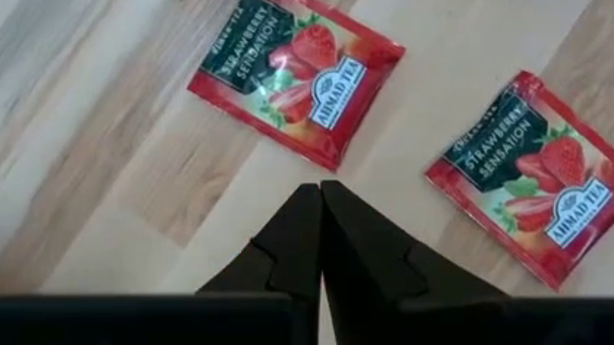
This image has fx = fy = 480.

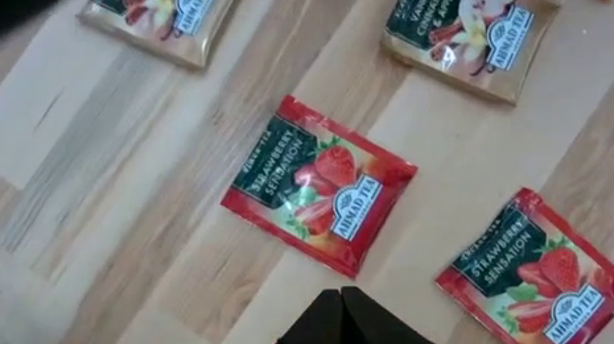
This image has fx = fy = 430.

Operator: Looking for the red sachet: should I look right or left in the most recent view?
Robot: Right.
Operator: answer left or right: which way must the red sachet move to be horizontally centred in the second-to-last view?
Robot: Left.
